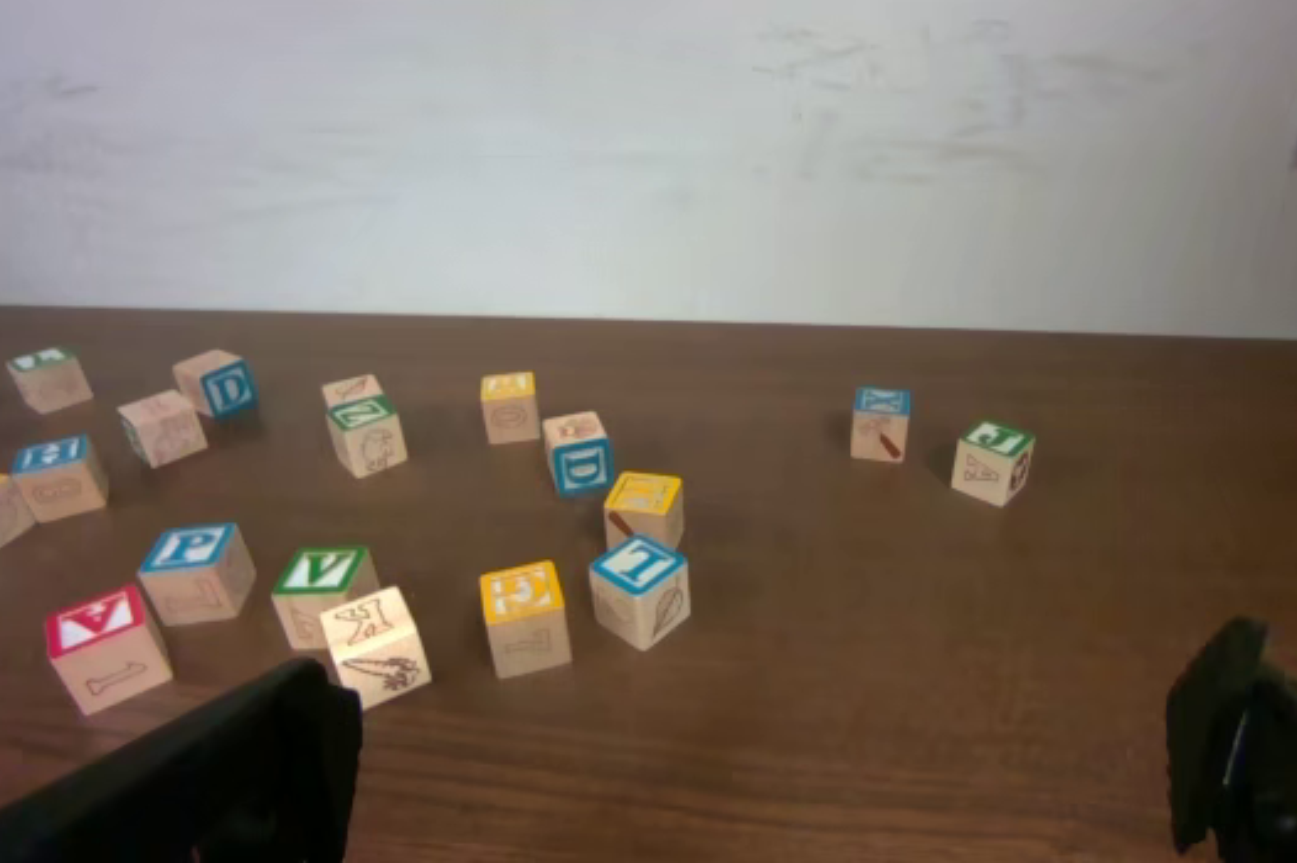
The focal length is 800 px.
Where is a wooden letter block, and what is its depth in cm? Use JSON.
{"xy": [104, 639], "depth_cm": 30.3}
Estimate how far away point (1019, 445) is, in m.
0.420
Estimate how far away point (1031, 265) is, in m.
0.607
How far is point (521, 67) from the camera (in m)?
0.564
